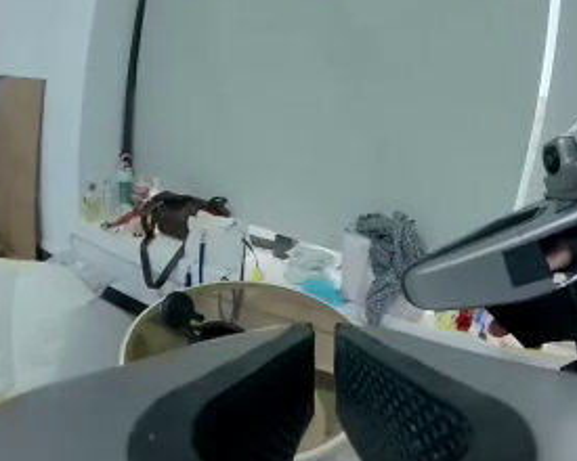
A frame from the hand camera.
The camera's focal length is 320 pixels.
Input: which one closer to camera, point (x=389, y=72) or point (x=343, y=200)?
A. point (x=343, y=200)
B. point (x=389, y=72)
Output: B
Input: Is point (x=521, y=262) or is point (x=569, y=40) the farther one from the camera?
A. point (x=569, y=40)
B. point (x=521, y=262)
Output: A
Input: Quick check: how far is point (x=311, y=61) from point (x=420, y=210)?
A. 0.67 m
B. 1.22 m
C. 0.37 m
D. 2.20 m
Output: A
